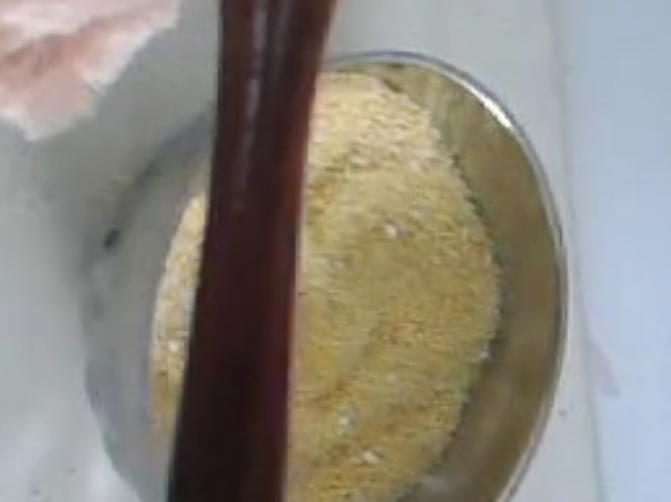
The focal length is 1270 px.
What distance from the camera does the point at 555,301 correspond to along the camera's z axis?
0.35 metres

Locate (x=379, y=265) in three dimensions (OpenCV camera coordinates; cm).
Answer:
(1.2, 0.4, 34.5)

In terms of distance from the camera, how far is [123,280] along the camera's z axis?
0.28 m

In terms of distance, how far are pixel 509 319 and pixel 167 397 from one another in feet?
0.36

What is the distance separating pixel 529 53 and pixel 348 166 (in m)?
0.12

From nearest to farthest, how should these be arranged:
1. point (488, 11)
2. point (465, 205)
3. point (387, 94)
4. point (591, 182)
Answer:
1. point (387, 94)
2. point (465, 205)
3. point (488, 11)
4. point (591, 182)

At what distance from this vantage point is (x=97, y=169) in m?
0.33

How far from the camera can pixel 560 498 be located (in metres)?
0.46

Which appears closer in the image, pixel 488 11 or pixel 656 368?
pixel 488 11

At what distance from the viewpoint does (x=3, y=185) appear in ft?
1.02

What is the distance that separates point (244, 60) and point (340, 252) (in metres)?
0.23

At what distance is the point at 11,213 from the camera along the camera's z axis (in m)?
0.31

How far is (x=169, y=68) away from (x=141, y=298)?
9.4 centimetres

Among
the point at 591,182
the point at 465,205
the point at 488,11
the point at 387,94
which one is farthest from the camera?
the point at 591,182

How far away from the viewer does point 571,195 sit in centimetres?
45.3

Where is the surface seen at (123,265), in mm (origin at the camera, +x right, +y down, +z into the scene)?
(-47, 3, 279)

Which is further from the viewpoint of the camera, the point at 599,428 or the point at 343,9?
the point at 599,428

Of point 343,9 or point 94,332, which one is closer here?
point 94,332

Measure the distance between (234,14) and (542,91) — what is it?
336 mm

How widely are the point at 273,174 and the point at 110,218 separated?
233 mm

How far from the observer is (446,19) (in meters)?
0.40

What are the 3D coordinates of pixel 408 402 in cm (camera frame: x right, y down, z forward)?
(2.0, 4.1, 34.9)

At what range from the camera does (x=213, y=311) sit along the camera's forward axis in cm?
10.4
